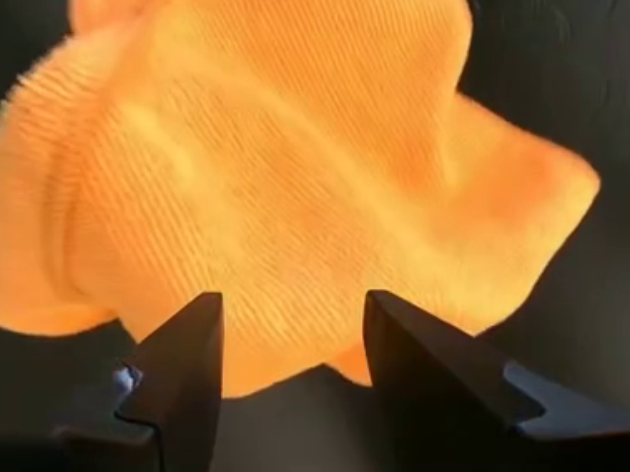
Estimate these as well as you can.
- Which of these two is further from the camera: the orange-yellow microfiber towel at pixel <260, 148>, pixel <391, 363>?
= orange-yellow microfiber towel at pixel <260, 148>
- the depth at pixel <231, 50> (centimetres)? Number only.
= 16.8
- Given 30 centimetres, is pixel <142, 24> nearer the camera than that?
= Yes.
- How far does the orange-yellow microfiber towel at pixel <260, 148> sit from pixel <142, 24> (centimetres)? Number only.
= 4.8
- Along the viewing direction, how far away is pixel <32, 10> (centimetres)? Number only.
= 18.3
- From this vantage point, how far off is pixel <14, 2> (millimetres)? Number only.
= 181
